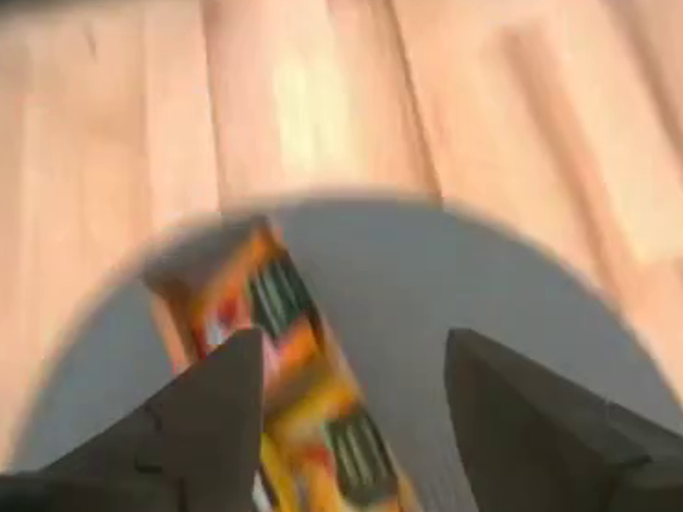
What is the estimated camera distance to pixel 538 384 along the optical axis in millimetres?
83

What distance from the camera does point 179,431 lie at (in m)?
0.065

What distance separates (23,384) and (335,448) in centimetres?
21.2

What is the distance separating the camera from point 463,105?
0.389 metres

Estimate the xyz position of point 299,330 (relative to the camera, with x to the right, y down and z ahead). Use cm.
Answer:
(-2.0, 3.5, 28.1)

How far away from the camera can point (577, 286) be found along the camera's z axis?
13.32 inches

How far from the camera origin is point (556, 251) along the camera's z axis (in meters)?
0.349

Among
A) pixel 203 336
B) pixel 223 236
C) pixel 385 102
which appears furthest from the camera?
pixel 385 102

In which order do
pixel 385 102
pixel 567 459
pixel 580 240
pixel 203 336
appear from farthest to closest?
1. pixel 385 102
2. pixel 580 240
3. pixel 203 336
4. pixel 567 459

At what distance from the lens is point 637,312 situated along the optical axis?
13.08 inches

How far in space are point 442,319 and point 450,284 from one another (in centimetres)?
2.1

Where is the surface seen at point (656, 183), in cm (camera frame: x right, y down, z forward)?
(18.2, -4.2, 35.7)

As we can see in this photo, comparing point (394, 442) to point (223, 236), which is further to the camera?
point (223, 236)

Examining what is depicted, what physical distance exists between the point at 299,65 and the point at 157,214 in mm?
143

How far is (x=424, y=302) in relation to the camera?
13.53 inches

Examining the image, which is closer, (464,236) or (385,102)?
(464,236)

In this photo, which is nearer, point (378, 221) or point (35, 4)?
point (378, 221)

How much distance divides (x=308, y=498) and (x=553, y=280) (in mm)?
179

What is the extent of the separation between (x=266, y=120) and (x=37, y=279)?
7.23 inches

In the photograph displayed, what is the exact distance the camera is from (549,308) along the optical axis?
1.101ft

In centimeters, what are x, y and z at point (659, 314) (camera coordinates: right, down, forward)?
(17.1, 3.1, 33.1)

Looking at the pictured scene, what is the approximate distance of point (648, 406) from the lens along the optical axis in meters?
0.313

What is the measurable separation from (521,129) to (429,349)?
0.497 ft
